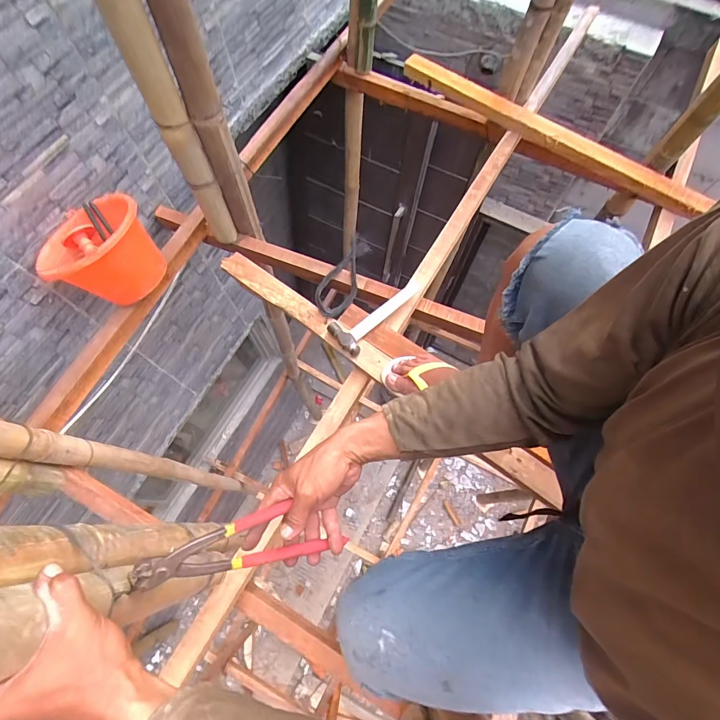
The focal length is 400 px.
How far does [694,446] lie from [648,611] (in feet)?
0.342

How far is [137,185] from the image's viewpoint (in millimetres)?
1123

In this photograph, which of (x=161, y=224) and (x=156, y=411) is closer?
(x=161, y=224)

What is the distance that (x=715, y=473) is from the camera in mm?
201

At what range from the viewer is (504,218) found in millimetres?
2305

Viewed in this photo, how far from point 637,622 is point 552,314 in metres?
0.271

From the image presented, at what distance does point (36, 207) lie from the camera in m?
0.902

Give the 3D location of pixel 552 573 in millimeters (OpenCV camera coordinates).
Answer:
(243, 270, 501)

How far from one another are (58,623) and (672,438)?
0.437m

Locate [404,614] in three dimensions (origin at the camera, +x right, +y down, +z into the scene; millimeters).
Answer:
(57, 324, 504)

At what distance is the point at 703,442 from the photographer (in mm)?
210

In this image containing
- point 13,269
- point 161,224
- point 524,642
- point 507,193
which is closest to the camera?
point 524,642

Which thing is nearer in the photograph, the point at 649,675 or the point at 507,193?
the point at 649,675

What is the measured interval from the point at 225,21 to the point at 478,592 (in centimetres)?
155.7

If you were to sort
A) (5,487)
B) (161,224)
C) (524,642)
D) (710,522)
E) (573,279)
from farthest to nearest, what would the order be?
(161,224)
(5,487)
(524,642)
(573,279)
(710,522)

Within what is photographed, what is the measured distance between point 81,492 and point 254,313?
137.0 cm

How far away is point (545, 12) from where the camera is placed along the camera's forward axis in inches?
37.69

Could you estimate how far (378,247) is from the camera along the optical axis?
8.974ft

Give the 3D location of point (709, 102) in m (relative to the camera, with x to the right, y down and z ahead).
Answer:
(0.819, -0.603, 0.929)

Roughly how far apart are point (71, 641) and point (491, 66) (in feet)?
7.130

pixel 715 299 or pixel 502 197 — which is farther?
pixel 502 197

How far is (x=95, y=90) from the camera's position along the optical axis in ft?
2.943

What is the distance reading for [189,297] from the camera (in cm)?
159.1
